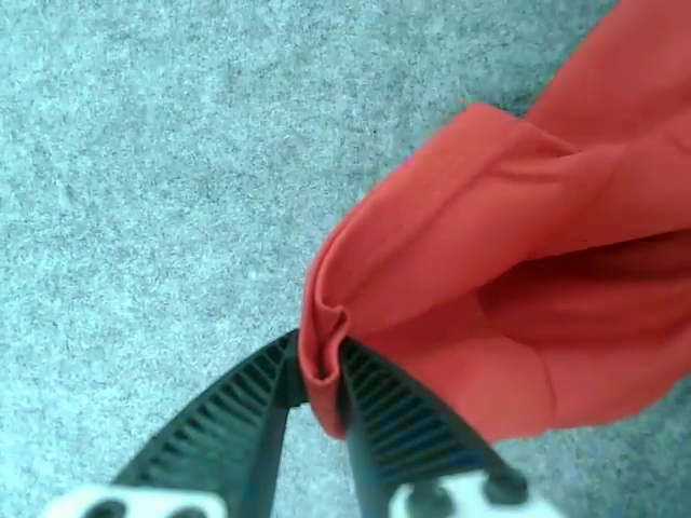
Q: Measure how far pixel (45, 412) and pixel (639, 175) are from each other. I need it in cm. Answer in JSON.
A: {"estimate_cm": 27.2}
Q: So how far away from us is pixel (319, 122) in this picture? I need it in cm. Answer in JSON.
A: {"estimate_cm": 20.6}
Q: I need to know which is nearer the camera, pixel (639, 175) or pixel (45, 412). Answer in JSON.
A: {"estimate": "pixel (639, 175)"}
Q: Can you tell how far pixel (390, 113) is from the camera? I need it in cm. Answer in JSON.
A: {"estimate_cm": 20.0}
Q: Distance between pixel (319, 122) and pixel (280, 82) please
I need it in cm. Answer in JSON.
A: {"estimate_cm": 2.4}
Q: In this picture, how far from the camera is pixel (280, 82)? I need it in cm. Answer in JSON.
A: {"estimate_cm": 20.7}
Q: Find the distance between pixel (607, 433) and pixel (230, 49). I need it in cm. Answer in JSON.
A: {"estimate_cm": 22.2}
